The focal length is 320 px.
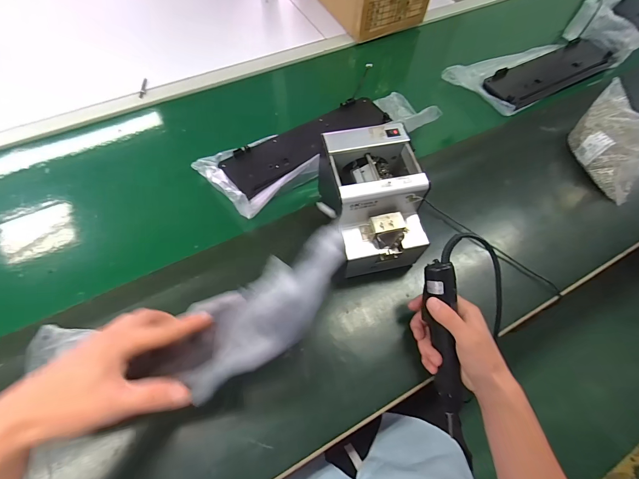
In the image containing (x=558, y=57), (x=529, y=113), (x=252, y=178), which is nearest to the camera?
(x=252, y=178)

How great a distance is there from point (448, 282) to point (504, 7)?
190.9 cm

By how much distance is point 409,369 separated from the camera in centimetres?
45.4

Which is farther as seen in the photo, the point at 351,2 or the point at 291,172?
the point at 351,2

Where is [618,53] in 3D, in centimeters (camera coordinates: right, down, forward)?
(72.3, -45.0, 77.2)

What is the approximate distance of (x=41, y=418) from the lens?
0.838ft

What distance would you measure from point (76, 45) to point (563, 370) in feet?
7.280

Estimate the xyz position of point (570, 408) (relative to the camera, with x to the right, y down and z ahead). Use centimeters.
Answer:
(110.0, 74.0, 139.7)

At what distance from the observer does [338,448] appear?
0.543 meters

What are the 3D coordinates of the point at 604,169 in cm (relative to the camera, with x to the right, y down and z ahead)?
(54.0, -13.3, 60.5)

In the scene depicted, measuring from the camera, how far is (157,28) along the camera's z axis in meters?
1.159

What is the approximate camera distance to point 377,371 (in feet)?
1.488

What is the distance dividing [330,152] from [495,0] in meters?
0.945

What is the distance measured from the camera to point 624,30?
771mm

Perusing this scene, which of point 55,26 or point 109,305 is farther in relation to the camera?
point 55,26

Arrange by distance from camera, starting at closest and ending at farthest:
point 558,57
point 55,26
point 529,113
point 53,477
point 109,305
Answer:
point 53,477, point 109,305, point 529,113, point 558,57, point 55,26

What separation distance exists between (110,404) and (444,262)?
38.7cm

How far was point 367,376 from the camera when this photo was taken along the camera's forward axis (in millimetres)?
451

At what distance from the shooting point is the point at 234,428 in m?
0.418

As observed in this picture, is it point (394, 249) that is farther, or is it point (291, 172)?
point (291, 172)

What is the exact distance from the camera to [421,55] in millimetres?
976

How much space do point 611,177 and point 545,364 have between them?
4.006ft

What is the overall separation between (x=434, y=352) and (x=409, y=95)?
86.5cm
